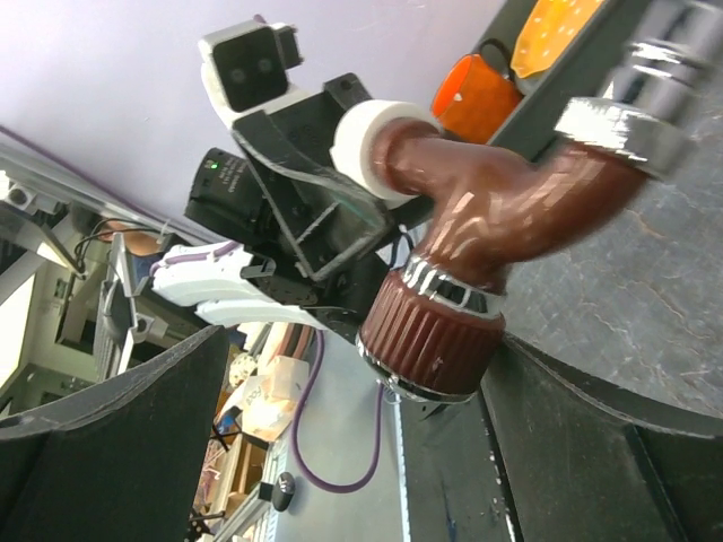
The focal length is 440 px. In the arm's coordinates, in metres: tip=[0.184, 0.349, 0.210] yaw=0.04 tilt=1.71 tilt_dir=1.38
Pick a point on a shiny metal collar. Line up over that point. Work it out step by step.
Shiny metal collar: at (427, 281)
Going straight down, the gripper lands at: (711, 497)
Offset right in the image ~ 0.037 m (measured parallel to the ground, though from here the point appears left of the landing spot)
Offset up in the image ~ -0.014 m (measured parallel to the ground, though from here the point appears above the landing spot)
Image right, in the arm's axes = (cos(yaw), sin(yaw)) = (cos(0.04), sin(0.04)) = (0.999, 0.040)
Image up, in the arm's axes = (-sin(yaw), cos(yaw)) = (-0.040, 0.999)
Move = offset right * image right + offset up * image up = 0.037 * (0.999, 0.040) + (-0.014) * (-0.040, 0.999) = (0.038, -0.013) m
New position = tip + move = (0.184, 0.349) + (0.038, -0.013) = (0.222, 0.336) m
Length of the move = sqrt(0.038**2 + (-0.013)**2) = 0.040 m
Lined up already (within 0.02 m)? 0.040 >= 0.02, so no
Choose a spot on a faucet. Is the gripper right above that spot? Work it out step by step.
Faucet: at (433, 330)
Going straight down, the gripper lands at: (711, 497)
Offset right in the image ~ 0.030 m (measured parallel to the ground, though from here the point appears left of the landing spot)
Offset up in the image ~ -0.024 m (measured parallel to the ground, though from here the point appears above the landing spot)
Image right, in the arm's axes = (cos(yaw), sin(yaw)) = (cos(0.04), sin(0.04)) = (0.999, 0.040)
Image up, in the arm's axes = (-sin(yaw), cos(yaw)) = (-0.040, 0.999)
Move = offset right * image right + offset up * image up = 0.030 * (0.999, 0.040) + (-0.024) * (-0.040, 0.999) = (0.031, -0.023) m
New position = tip + move = (0.184, 0.349) + (0.031, -0.023) = (0.215, 0.326) m
Length of the move = sqrt(0.031**2 + (-0.023)**2) = 0.039 m
Lined up (within 0.02 m)? 0.039 >= 0.02, so no
